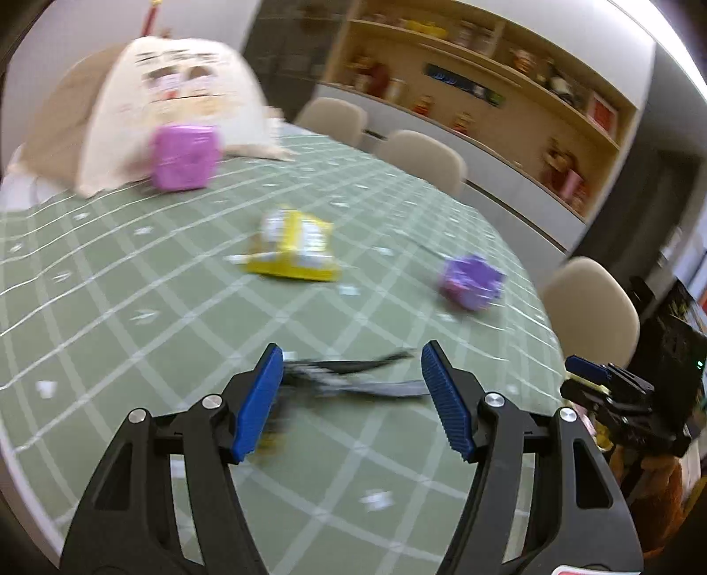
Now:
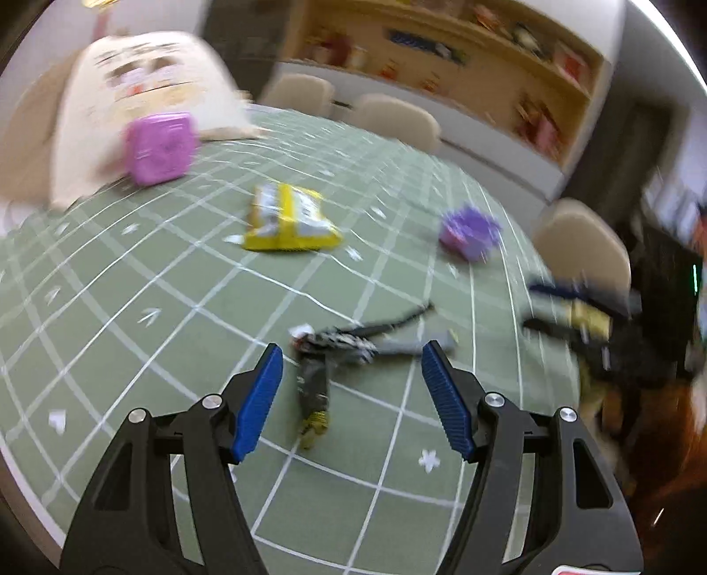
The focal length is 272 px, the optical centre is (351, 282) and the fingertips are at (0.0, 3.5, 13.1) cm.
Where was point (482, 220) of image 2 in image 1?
[487, 270]
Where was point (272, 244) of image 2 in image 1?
[270, 269]
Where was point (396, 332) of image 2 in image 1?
[371, 373]
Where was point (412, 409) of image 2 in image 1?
[374, 448]
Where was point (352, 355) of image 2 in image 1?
[323, 389]
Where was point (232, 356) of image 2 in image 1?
[213, 368]
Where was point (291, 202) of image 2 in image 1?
[296, 231]
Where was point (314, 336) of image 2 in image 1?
[290, 365]
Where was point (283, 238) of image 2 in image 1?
[280, 265]
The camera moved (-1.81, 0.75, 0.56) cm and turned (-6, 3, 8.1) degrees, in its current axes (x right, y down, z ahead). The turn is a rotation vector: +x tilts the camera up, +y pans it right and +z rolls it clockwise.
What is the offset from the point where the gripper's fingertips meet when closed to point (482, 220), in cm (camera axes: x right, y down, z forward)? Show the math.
In image 1: (487, 270)
Lens distortion: too large to triangulate
Depth by eye ~ 29.5 cm
Right of the camera ~ 15.9 cm
Down from the camera ~ -7.5 cm
From the fingertips = (right, down, depth) - fingertips = (15.9, -7.5, 29.5) - (0.0, 3.5, 13.1) = (15.9, -11.0, 16.4) cm
Between the fingers? no
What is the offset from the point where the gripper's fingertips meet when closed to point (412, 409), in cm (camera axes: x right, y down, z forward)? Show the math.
In image 1: (374, 448)
Lens distortion: noticeable, but triangulation still works here
With the camera's turn undone = (374, 448) rotated by (6, -3, -8.1) degrees = (379, 407)
Parallax in x = 379 - 412 = -33 px
Pixels from centre = 379 - 351 = 28 px
Depth = (focal length * move right - pixels from centre * move ahead) / parallax = (272 * (-1.81) - 28 * 0.56) / (-33) = (-492.32 - 15.68) / (-33) = -508 / (-33) = 15.4 cm
Right of the camera ~ 3.8 cm
Down from the camera ~ 7.9 cm
From the fingertips = (right, down, depth) - fingertips = (3.8, 7.9, 15.4) - (0.0, 3.5, 13.1) = (3.8, 4.4, 2.3) cm
Between the fingers? no
